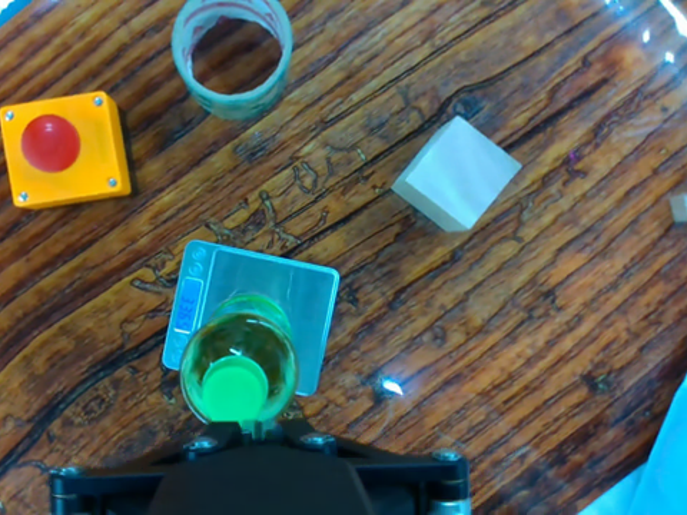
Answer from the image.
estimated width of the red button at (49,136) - 38 mm.
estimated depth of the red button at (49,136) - 446 mm.
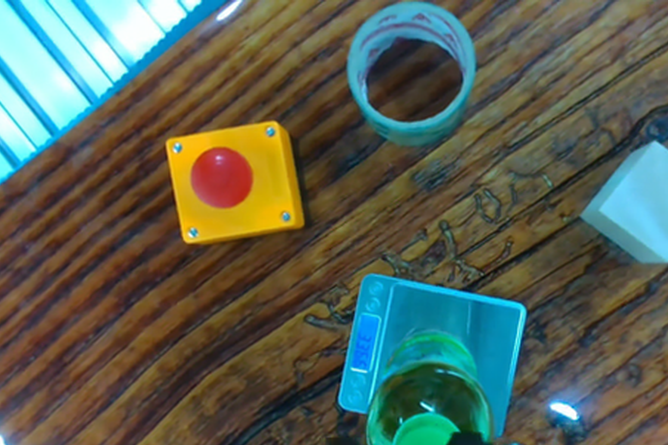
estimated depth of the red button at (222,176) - 434 mm.
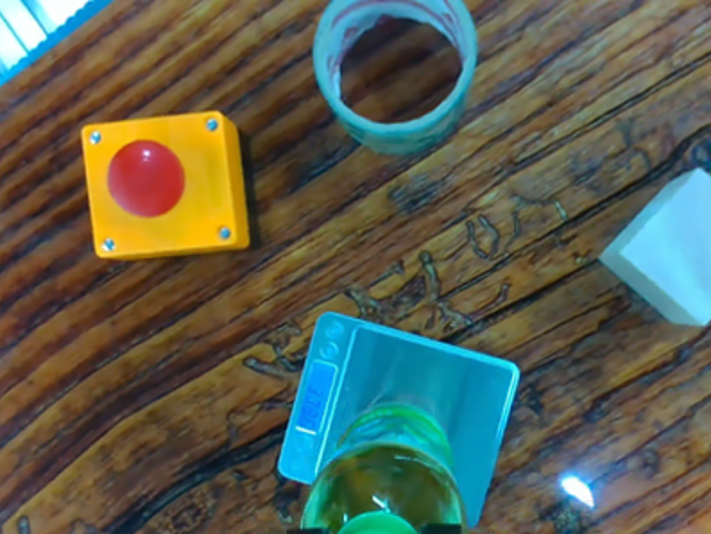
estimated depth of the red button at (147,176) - 418 mm.
